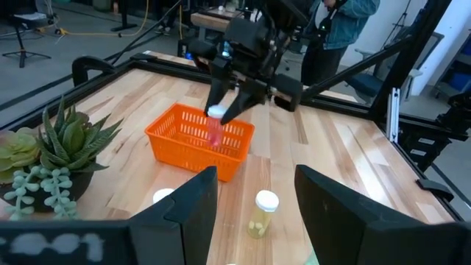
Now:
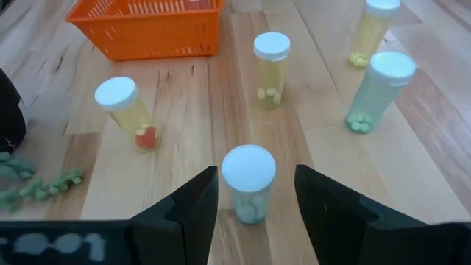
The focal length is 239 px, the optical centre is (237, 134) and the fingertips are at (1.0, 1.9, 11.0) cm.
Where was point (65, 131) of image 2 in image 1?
[108, 202]
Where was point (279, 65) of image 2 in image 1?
[268, 214]
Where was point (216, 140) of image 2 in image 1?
[211, 248]
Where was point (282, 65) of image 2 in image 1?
[270, 215]
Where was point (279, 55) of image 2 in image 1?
[269, 209]
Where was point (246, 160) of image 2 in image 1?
out of view
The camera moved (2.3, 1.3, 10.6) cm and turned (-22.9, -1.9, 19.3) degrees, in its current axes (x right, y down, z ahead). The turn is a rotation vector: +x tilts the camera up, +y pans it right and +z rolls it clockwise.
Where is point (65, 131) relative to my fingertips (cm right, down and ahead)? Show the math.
Match in image 1: (108, 202)
Lens distortion: small
With the camera's turn undone = (108, 202) rotated by (22.9, 1.9, -19.3) degrees = (137, 141)
Shift in x = 137 − 65 = 72 px
Pixels from centre = 137 − 237 = -100 px
Depth = (focal length × move right − pixels from centre × move ahead) ÷ shift = (239 × 2.3 − (-100) × 10.6) ÷ 72 = (549.7 − (-1060)) ÷ 72 = 1609.7 ÷ 72 = 22.4 cm
Right of the camera ≈ -16.3 cm
Down from the camera ≈ -0.3 cm
Offset = (right, down, depth) − fingertips = (-16.3, -0.3, 22.4) − (1.0, 1.9, 11.0) = (-17.3, -2.2, 11.4) cm
Between the fingers? no
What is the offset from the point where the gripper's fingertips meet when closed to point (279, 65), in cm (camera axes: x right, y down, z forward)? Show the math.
Match in image 1: (268, 214)
Lens distortion: small
With the camera's turn undone = (268, 214) rotated by (22.9, 1.9, -19.3) degrees = (283, 102)
Shift in y = 102 − 65 = 37 px
Pixels from centre = 102 − 134 = -32 px
Depth = (focal length × move down − pixels from centre × move ahead) ÷ shift = (239 × 1.3 − (-32) × 10.6) ÷ 37 = (310.7 − (-339.2)) ÷ 37 = 649.9 ÷ 37 = 17.6 cm
Right of the camera = (x − centre x) × depth ÷ focal length = (279 − 237) × 17.6 ÷ 239 = 3.1 cm
Down from the camera = (y − centre y) × depth ÷ focal length = (65 − 134) × 17.6 ÷ 239 = -5.1 cm
Offset = (right, down, depth) − fingertips = (3.1, -5.1, 17.6) − (1.0, 1.9, 11.0) = (2.1, -7.0, 6.6) cm
Between the fingers? no
